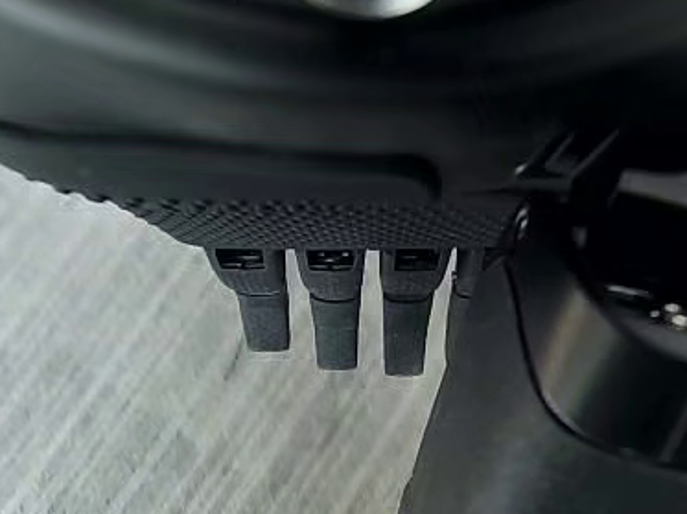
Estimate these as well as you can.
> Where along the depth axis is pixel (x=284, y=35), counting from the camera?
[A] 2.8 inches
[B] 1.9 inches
[B] 1.9 inches
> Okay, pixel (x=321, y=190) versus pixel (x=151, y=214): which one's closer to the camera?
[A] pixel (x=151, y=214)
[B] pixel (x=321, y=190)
[B] pixel (x=321, y=190)
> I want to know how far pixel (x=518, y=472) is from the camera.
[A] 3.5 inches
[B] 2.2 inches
[B] 2.2 inches
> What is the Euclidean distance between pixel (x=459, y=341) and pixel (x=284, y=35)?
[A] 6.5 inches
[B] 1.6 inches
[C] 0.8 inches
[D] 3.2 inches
[B] 1.6 inches
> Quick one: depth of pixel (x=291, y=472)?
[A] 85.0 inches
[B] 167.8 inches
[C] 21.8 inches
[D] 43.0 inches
[C] 21.8 inches
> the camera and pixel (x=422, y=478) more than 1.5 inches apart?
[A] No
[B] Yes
[B] Yes
